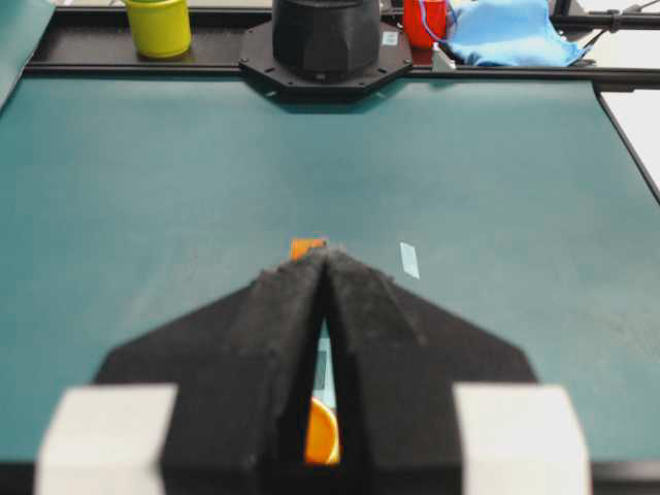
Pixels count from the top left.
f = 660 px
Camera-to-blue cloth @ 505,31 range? approx. 89.6 cm
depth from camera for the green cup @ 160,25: approx. 82.7 cm
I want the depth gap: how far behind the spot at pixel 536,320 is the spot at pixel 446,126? approx. 22.8 cm
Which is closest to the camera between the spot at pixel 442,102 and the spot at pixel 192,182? the spot at pixel 192,182
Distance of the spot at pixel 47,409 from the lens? approx. 42.9 cm
